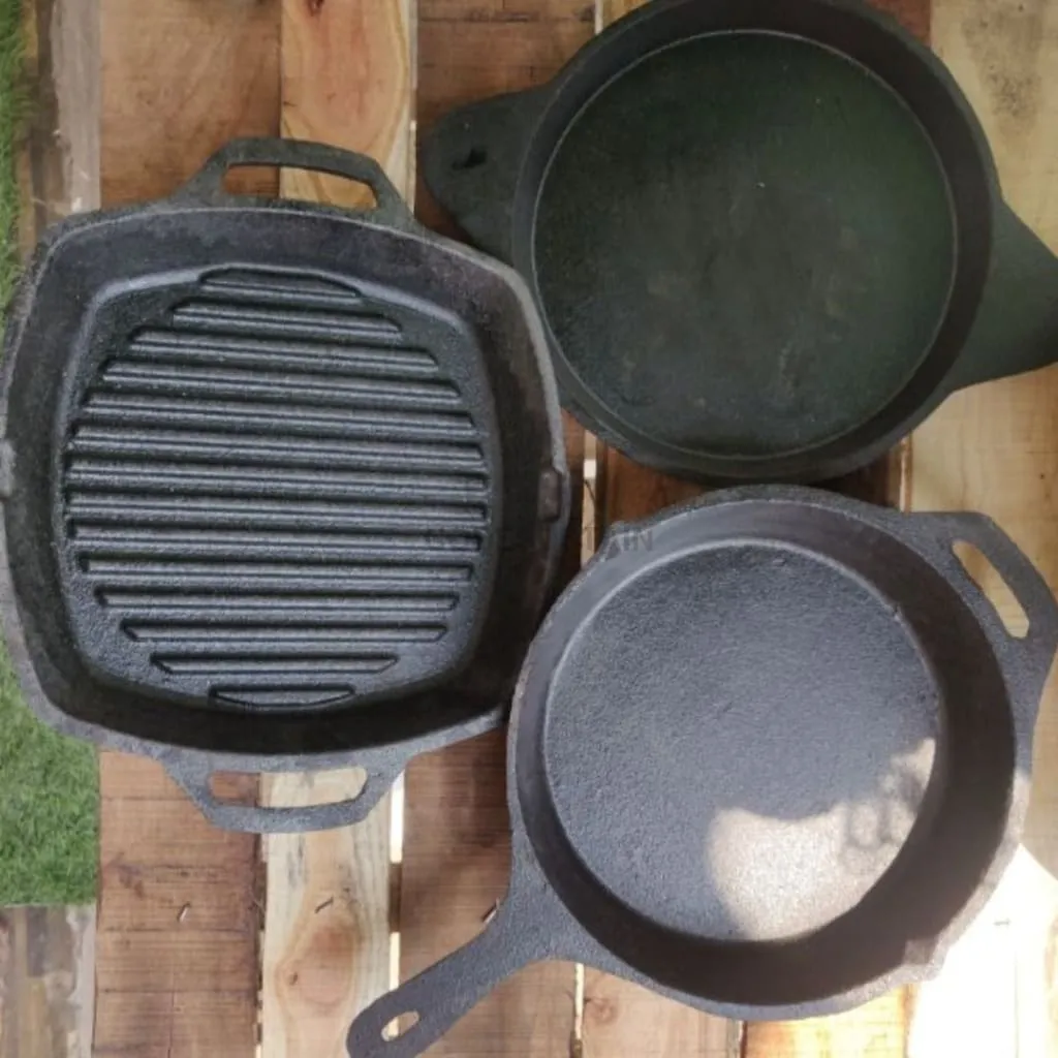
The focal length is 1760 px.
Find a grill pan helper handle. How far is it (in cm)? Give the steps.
Pixel: (297, 161)
Opposite edges: (204, 165), (396, 188)
Span in the image = sqrt((396 - 204)^2 + (188 - 165)^2) = 193 px
Physical span ≈ 8.7 cm
Distance = focal length * physical span / span in the image = 1760 * 8.7 / 193 = 79.3 cm
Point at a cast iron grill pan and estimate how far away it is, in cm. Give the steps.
Pixel: (278, 493)
Opposite edges: (62, 566), (494, 427)
Span in the image = sqrt((494 - 62)^2 + (566 - 427)^2) = 454 px
Physical span ≈ 21.7 cm
Distance = focal length * physical span / span in the image = 1760 * 21.7 / 454 = 84.1 cm
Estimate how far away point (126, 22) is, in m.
0.871
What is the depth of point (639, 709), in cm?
85.5
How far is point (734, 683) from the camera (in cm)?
85.5
